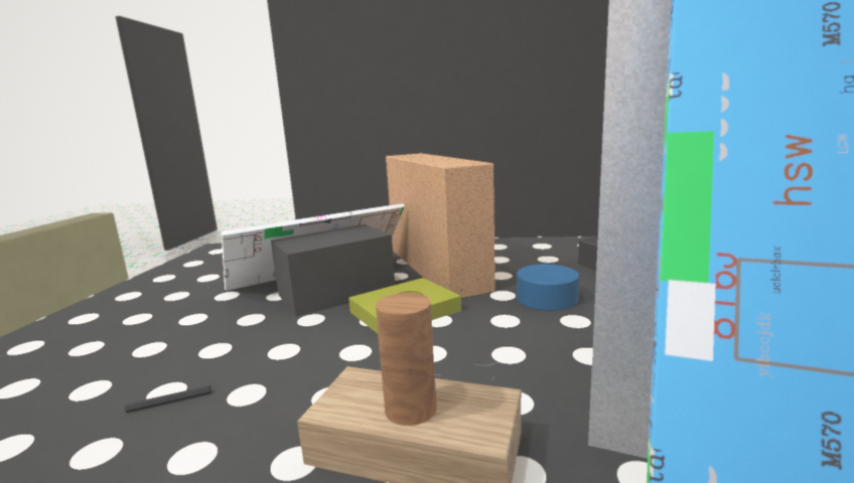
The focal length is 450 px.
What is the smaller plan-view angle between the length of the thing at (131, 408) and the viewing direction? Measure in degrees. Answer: 70
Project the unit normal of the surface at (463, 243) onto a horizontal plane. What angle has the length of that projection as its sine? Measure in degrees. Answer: 90
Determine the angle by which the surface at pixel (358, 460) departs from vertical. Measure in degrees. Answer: 0
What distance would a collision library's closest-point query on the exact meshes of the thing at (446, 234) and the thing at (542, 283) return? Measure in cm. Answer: 1.9
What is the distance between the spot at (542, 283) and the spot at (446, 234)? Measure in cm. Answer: 7.8
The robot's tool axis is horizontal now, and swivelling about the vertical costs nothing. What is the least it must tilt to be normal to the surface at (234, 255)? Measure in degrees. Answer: 41
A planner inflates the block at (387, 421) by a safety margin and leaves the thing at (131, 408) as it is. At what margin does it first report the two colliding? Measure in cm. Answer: 7.9
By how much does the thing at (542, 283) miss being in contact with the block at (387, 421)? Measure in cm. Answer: 13.6
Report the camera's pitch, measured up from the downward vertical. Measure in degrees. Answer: 75
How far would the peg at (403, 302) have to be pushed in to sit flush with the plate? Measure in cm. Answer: 4.8
